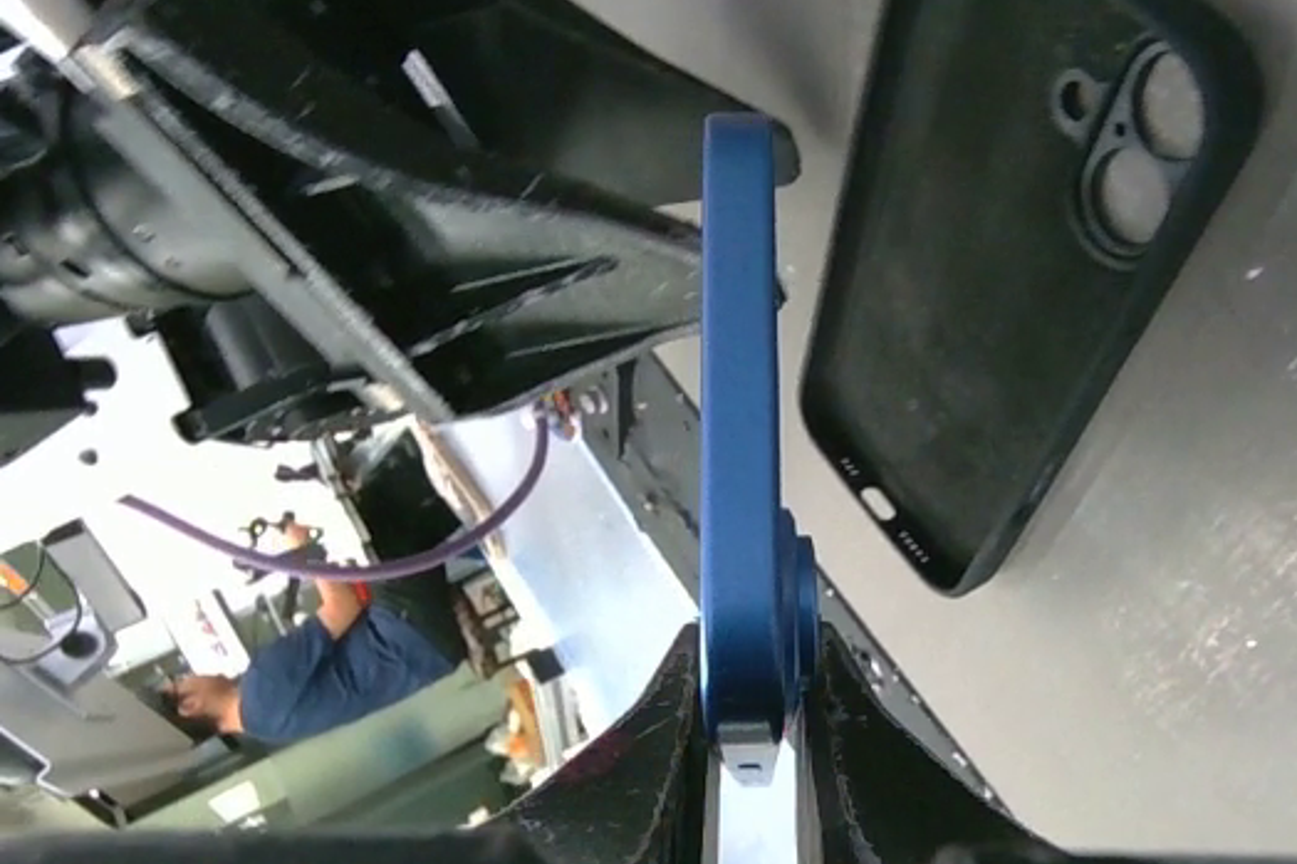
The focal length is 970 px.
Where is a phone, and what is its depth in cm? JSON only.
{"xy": [741, 402], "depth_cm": 10.6}
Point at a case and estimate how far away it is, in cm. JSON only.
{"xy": [1028, 226], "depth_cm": 18.7}
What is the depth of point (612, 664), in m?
0.672
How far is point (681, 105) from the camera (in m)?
0.221
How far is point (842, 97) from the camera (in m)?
0.220
